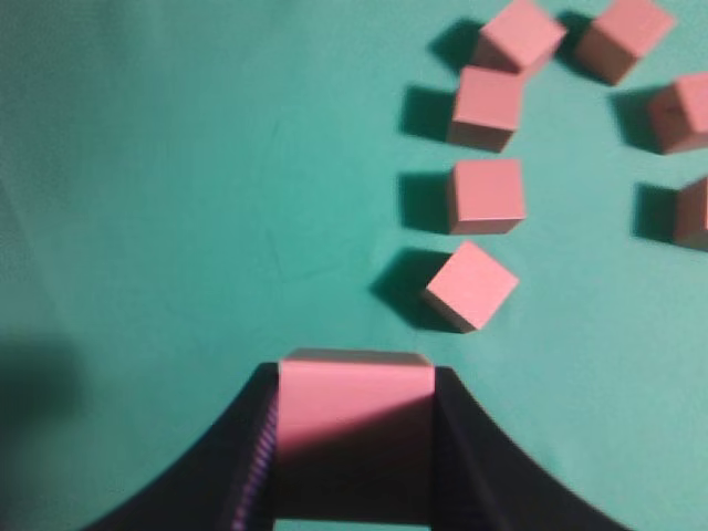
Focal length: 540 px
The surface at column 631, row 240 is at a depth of 27.9 cm.
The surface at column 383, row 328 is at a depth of 26.6 cm.
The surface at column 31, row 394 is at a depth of 25.5 cm.
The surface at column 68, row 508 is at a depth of 24.3 cm.
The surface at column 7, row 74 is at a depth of 30.0 cm.
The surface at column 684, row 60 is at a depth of 30.6 cm.
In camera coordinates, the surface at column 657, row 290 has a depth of 27.4 cm.
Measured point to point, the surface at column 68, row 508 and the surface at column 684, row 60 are 38.7 cm apart.
